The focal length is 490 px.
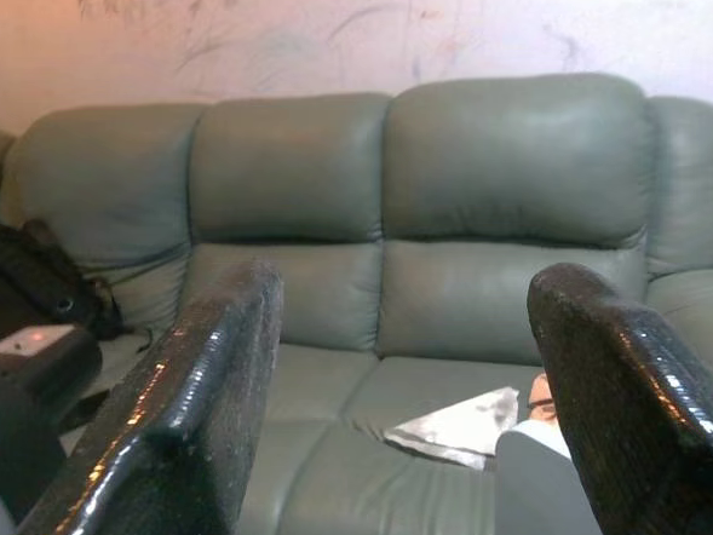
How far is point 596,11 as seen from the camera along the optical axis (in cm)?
102.1

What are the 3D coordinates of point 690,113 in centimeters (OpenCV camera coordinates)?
(63.9, -29.5, 91.0)

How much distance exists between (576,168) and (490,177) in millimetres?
152

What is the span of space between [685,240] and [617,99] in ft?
0.94

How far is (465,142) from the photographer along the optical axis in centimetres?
92.0

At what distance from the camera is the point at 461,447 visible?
28.65 inches

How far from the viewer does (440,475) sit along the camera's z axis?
0.67 meters

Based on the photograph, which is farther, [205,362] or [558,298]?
[558,298]

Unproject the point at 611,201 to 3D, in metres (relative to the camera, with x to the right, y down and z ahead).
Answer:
(0.464, -0.120, 0.873)

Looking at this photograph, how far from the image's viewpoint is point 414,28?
1.14 meters

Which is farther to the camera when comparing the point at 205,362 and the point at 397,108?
the point at 397,108

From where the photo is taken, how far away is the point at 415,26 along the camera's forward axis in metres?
1.14

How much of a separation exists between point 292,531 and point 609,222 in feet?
2.40

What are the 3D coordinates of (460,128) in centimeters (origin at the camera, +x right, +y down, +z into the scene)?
(20.0, -26.6, 92.6)

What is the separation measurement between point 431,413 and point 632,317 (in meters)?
0.77

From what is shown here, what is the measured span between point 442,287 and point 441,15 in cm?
64.9

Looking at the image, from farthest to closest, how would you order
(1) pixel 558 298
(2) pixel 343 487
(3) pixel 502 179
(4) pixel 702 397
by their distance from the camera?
(3) pixel 502 179
(2) pixel 343 487
(1) pixel 558 298
(4) pixel 702 397

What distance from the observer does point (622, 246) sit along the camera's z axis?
894 mm

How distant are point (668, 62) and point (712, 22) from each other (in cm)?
9.7

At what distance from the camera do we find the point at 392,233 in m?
1.02

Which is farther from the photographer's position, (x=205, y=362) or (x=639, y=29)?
(x=639, y=29)

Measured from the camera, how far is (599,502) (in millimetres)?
74

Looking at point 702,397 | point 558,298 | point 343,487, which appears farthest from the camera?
point 343,487
